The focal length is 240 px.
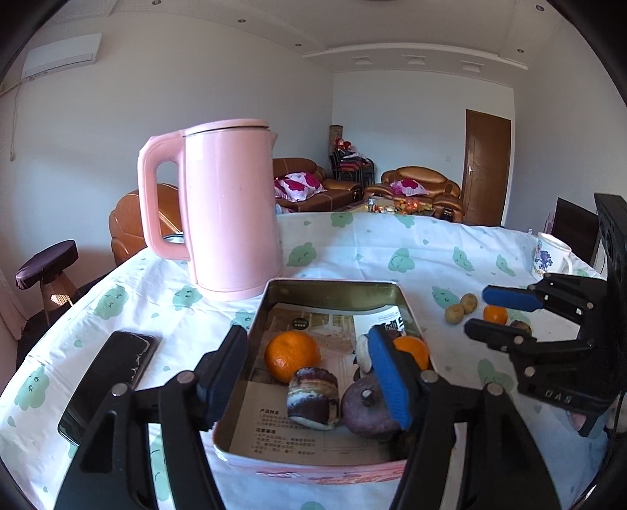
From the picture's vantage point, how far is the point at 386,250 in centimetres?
41.4

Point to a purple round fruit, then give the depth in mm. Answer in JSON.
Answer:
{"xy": [368, 410], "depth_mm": 126}

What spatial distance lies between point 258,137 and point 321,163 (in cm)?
429.0

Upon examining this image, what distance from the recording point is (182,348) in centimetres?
22.1

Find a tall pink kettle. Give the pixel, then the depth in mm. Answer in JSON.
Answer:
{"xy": [231, 203], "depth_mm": 265}

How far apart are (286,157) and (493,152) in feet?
11.74

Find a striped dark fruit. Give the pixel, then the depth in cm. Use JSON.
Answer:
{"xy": [312, 396], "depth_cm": 14.4}

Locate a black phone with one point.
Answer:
[110, 377]

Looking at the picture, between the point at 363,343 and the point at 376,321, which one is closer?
the point at 363,343

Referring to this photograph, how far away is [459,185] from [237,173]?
438.3cm

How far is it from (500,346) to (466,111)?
463.0cm

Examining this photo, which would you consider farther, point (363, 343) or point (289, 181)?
point (289, 181)

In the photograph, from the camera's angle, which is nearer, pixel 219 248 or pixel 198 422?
pixel 198 422

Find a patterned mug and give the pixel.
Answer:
[549,256]

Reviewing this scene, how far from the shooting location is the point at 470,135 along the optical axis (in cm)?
292.3

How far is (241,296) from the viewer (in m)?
0.31

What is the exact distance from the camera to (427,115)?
10.416 ft

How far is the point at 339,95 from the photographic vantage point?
12.443ft

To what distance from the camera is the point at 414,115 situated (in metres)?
3.30

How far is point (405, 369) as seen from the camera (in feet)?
0.27

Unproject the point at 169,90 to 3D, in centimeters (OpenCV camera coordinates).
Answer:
(-138.1, -178.1, 160.1)

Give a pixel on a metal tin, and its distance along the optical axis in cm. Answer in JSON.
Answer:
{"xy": [333, 283], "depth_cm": 26.4}

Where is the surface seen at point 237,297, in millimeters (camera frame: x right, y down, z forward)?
(-91, 38, 306)
